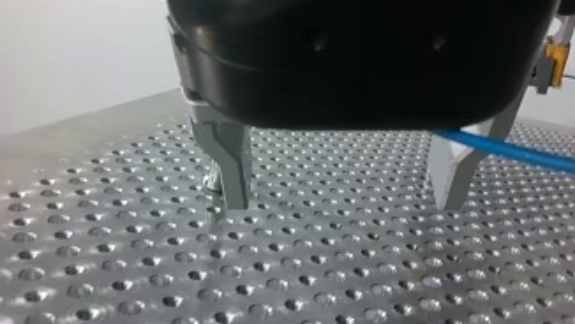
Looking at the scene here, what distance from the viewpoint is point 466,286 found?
23.8cm

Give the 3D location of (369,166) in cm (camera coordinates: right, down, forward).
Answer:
(5.9, 0.3, 38.3)

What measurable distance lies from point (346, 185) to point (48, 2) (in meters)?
1.281

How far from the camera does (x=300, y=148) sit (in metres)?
0.395

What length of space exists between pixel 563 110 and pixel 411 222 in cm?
94.3

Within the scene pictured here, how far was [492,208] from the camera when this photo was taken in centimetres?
34.0

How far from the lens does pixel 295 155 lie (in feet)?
1.238

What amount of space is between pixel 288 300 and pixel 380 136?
284 mm

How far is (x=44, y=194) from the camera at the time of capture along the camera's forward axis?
0.261 meters

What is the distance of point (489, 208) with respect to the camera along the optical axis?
0.339 m

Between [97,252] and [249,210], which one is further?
[249,210]

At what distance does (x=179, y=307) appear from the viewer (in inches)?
7.49

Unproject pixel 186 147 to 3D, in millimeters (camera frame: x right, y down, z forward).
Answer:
(-67, -10, 356)

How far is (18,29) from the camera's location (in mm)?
1423

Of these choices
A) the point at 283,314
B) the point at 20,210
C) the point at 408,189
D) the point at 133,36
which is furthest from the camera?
the point at 133,36

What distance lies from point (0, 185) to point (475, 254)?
0.235 m

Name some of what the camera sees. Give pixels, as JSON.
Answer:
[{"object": "blue cable", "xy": [561, 162]}]

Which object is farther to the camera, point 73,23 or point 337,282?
point 73,23
